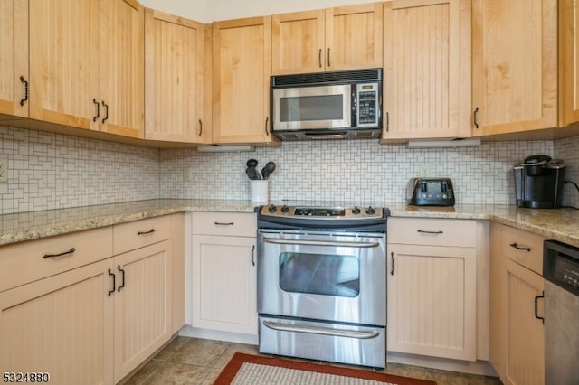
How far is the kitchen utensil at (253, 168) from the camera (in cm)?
232.8
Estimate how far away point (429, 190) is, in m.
2.018
